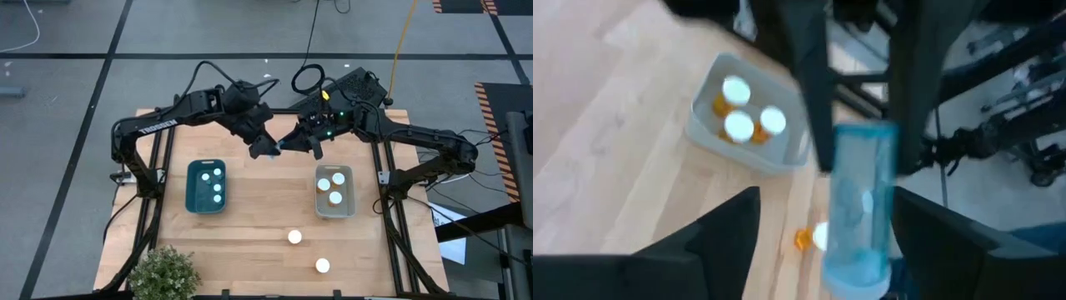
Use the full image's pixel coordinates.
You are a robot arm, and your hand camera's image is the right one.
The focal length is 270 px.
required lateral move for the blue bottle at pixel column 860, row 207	Right.
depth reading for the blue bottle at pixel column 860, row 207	0.093 m.
